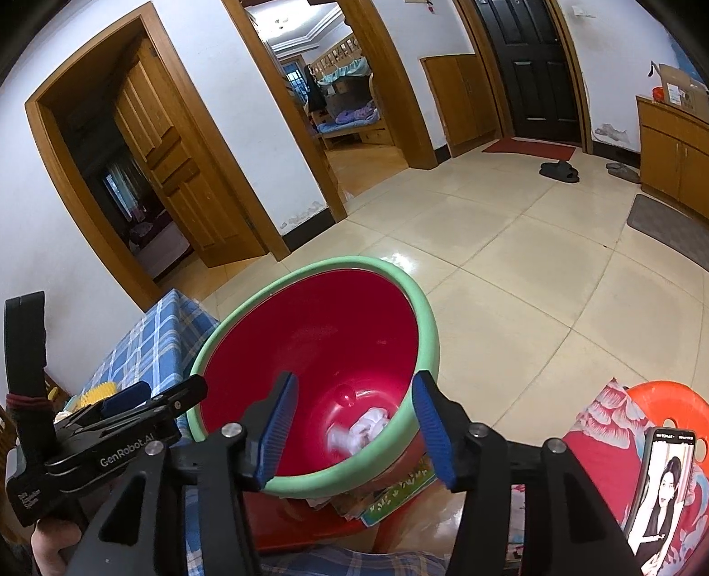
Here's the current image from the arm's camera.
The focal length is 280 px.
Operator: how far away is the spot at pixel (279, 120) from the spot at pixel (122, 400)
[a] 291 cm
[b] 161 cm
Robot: b
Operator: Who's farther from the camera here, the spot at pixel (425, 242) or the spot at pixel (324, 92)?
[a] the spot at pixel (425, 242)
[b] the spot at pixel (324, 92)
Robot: b
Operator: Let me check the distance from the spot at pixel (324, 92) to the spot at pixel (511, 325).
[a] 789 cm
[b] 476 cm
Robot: b
